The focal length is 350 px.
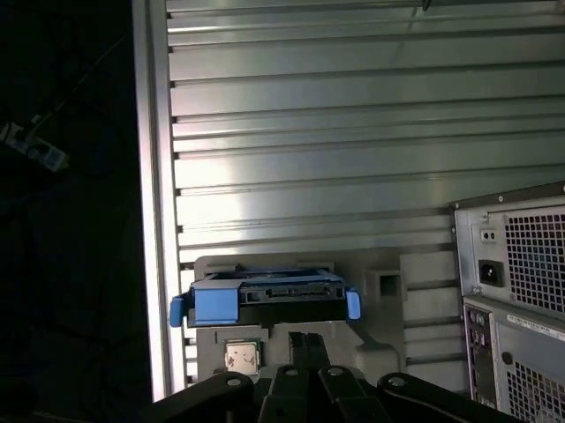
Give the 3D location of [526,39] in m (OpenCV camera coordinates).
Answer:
(0.280, -0.204, 0.396)

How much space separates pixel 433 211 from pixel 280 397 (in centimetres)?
33.7

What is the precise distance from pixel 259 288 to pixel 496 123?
0.34 meters

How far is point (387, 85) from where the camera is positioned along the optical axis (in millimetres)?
388

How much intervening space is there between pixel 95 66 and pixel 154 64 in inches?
40.98

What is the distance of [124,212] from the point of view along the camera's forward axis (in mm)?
1189

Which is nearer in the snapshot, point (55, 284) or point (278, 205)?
point (278, 205)

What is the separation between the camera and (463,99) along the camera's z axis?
390 millimetres

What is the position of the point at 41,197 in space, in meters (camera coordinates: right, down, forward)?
(-0.821, -0.063, 1.178)

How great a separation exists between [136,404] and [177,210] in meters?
1.09

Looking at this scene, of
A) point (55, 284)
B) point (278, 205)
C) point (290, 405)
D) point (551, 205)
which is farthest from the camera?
point (55, 284)

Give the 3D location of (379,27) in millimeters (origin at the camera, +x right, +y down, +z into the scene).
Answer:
(109, -214, 391)

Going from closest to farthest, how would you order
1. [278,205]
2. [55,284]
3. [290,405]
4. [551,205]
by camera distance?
[290,405] → [551,205] → [278,205] → [55,284]

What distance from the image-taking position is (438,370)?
1.224 ft

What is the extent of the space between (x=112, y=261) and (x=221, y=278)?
1.02m

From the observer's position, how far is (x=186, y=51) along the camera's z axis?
383 millimetres

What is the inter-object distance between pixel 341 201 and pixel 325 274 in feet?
0.40

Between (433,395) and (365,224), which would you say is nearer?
(433,395)

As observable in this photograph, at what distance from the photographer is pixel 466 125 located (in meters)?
0.39

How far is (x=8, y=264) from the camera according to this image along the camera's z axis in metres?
1.16

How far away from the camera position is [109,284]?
3.855ft

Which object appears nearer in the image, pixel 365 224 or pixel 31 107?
pixel 365 224

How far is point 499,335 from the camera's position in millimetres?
310
